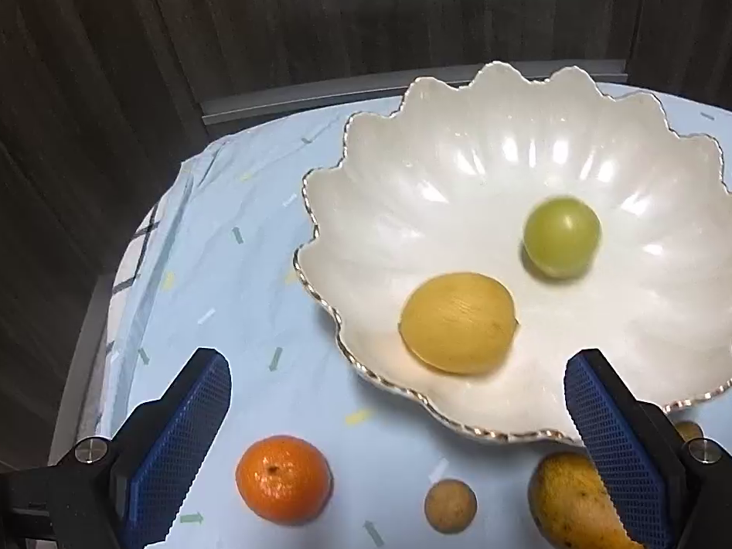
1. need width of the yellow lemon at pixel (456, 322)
5.7 cm
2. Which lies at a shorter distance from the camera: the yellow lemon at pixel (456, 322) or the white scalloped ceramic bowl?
the yellow lemon
